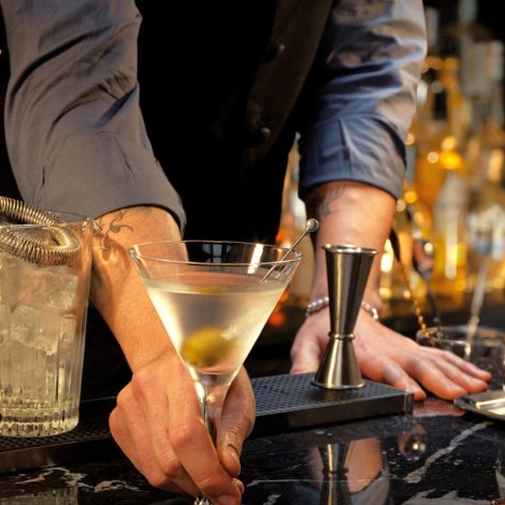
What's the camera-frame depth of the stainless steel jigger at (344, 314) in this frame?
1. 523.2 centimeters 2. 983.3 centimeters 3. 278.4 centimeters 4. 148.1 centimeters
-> 4.
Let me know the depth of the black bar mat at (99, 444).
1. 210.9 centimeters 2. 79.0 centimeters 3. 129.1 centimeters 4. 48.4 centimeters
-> 3.
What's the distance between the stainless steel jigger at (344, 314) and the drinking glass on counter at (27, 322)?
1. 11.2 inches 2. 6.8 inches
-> 1.
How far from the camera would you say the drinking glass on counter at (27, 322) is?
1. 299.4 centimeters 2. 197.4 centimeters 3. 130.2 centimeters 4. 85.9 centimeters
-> 3.
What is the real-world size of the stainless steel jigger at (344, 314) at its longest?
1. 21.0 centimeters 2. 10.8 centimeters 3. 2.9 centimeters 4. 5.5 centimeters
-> 2.
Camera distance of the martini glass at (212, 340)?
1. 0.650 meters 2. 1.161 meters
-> 2.
